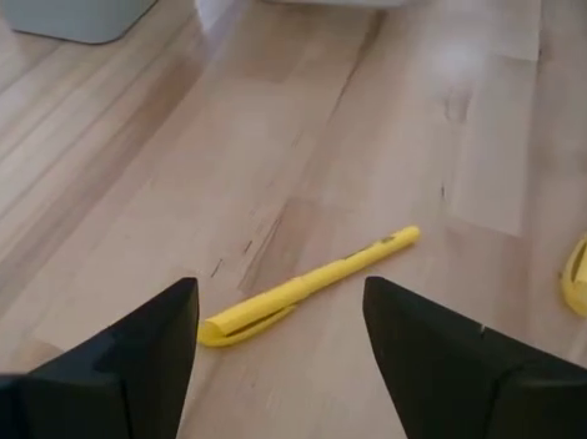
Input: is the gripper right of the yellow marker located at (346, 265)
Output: no
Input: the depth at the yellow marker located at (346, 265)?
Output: Around 0.219 m.
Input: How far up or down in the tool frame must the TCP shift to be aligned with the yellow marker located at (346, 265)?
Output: 0.038 m down.
